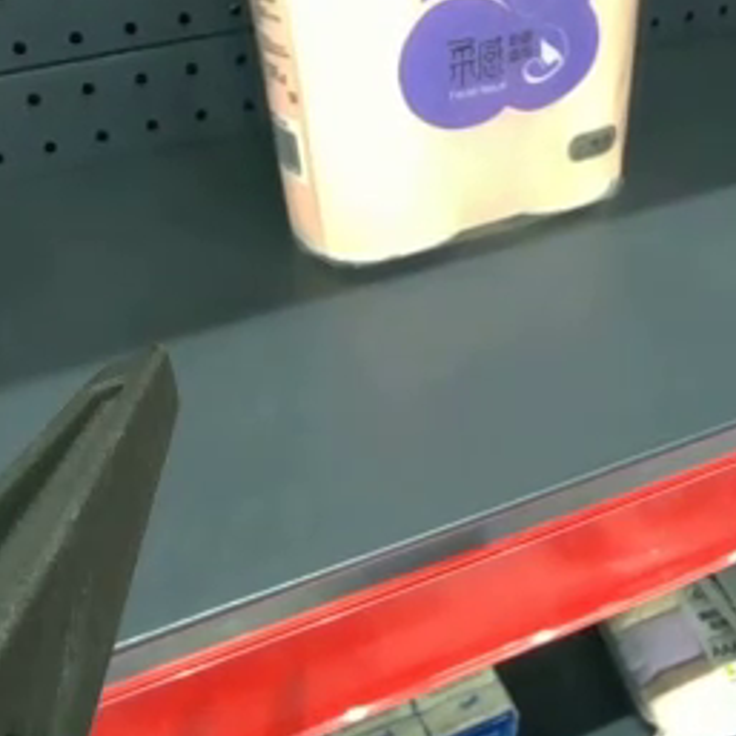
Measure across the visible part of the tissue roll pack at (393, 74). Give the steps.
Actual span ≈ 15.0 cm
Opposite edges: (267, 74), (628, 74)
Apparent span = 628 - 267 = 361 px
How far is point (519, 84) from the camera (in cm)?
37.4
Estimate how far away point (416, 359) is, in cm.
35.8
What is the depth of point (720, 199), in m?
0.435
